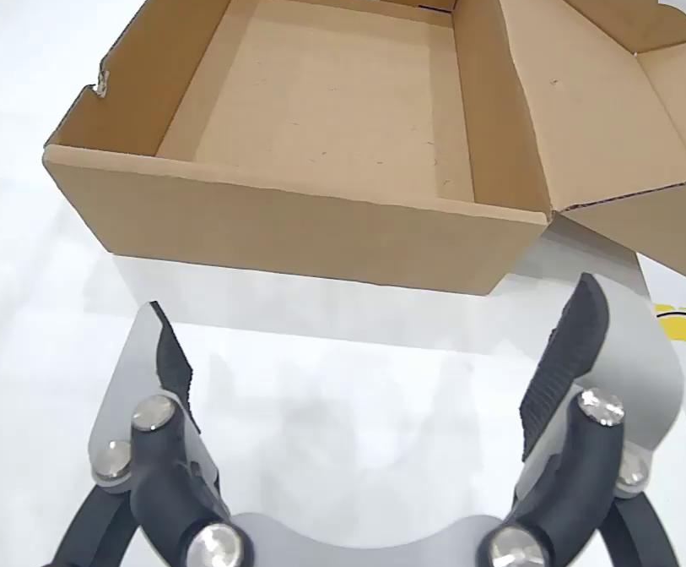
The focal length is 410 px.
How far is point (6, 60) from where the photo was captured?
0.296 meters

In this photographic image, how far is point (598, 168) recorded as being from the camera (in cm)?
22.1

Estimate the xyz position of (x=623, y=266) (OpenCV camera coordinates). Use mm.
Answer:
(185, -9, 253)

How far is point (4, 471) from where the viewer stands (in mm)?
176

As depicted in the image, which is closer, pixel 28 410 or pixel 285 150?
pixel 28 410

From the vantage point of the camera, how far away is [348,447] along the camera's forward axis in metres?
0.191

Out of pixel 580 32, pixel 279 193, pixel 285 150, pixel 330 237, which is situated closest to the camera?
pixel 279 193

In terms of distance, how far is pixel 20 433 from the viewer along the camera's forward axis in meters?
0.184

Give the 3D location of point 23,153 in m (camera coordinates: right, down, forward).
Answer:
(-0.196, -0.079, 0.255)

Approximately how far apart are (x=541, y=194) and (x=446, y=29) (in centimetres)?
26.0

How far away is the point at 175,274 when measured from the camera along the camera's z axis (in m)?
0.225

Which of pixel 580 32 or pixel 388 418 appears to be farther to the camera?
pixel 580 32

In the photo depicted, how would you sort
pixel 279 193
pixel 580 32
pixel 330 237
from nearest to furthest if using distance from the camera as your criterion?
pixel 279 193 → pixel 330 237 → pixel 580 32

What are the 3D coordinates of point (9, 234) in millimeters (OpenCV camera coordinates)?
(-179, -26, 229)

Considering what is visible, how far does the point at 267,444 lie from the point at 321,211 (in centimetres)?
10.5

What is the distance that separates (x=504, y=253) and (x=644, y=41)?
0.357 metres

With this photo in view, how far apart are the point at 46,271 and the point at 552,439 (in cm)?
24.2

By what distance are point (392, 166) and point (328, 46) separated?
0.450 ft

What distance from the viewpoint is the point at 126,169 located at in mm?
168

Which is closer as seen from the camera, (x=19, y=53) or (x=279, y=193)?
(x=279, y=193)

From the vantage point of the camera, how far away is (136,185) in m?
0.175

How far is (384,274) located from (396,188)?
0.071 metres

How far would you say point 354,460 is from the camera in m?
0.189
